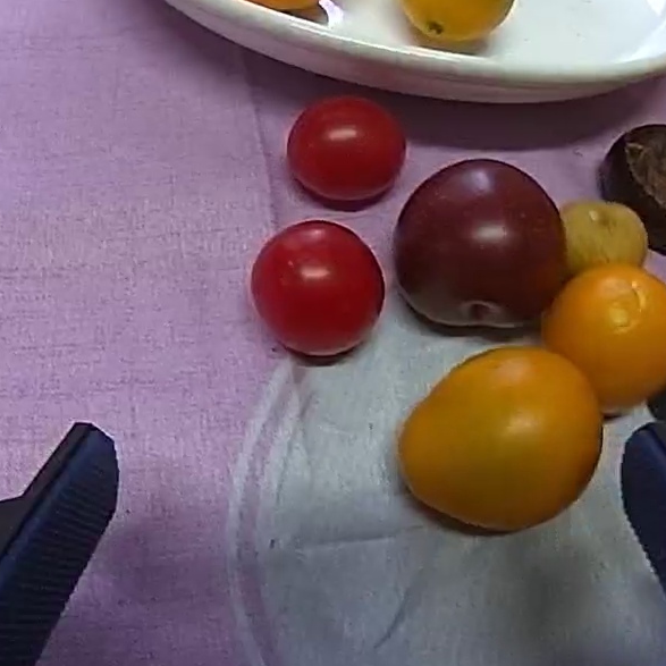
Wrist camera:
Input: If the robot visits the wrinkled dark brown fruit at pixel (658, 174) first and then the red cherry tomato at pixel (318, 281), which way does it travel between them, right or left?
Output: Left
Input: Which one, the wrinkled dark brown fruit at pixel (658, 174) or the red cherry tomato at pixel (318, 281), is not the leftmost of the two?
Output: The wrinkled dark brown fruit
